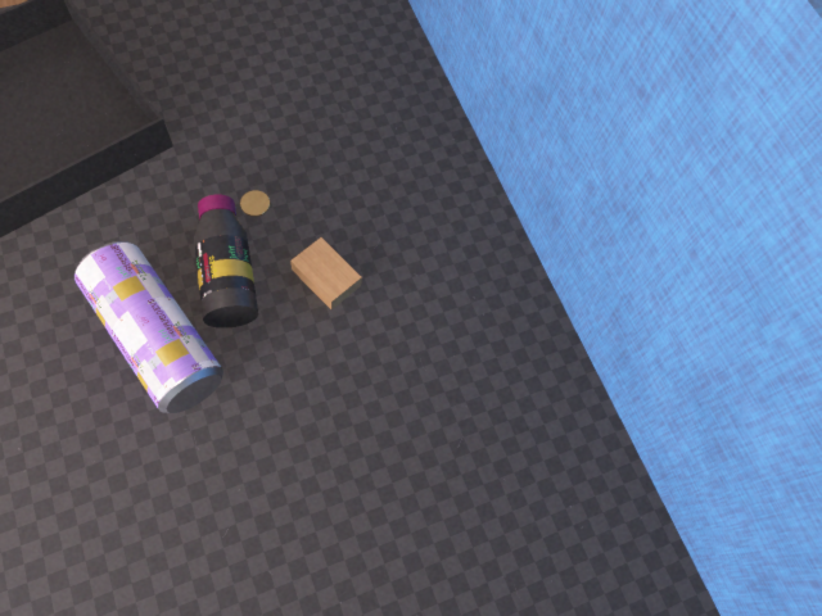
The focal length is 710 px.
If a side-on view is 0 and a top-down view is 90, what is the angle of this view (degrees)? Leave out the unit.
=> 66
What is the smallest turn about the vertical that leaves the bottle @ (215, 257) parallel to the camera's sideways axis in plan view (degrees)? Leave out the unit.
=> 78
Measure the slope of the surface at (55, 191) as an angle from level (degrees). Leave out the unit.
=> 90
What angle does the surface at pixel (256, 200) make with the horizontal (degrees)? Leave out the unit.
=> 0
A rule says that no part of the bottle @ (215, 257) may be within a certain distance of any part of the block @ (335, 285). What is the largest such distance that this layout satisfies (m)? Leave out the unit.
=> 0.03
